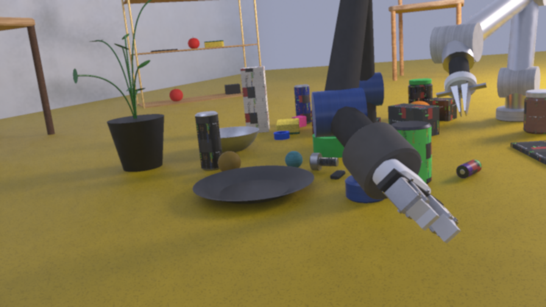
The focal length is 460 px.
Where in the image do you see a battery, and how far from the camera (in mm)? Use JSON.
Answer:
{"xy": [468, 169], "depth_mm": 857}

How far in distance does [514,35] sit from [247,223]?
41.96 inches

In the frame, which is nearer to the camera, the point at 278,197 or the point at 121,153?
the point at 278,197

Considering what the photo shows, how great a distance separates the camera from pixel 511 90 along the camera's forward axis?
134.4 cm

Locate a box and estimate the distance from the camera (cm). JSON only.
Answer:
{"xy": [255, 98], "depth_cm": 150.5}

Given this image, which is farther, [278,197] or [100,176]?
[100,176]

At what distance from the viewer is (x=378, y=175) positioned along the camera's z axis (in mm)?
446

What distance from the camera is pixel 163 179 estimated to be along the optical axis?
1.04 m

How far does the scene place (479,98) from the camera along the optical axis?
1.88 metres

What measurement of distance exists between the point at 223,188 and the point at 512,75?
0.94 metres

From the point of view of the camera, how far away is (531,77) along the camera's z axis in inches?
51.39

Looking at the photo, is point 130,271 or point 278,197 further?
point 278,197

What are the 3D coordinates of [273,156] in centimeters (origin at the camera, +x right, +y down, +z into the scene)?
(0.2, 0.8, 117.3)

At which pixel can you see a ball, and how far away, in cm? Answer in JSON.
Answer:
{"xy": [294, 159], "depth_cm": 101.9}

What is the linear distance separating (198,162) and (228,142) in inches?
3.74

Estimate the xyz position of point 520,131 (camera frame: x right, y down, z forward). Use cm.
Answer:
(65.1, -5.8, 122.1)

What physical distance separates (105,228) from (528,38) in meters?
1.24

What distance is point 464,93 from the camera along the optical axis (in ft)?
3.21

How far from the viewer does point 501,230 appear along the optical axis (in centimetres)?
63.0

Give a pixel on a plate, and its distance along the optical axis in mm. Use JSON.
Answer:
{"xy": [253, 184], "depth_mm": 934}

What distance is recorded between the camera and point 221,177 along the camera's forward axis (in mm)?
962
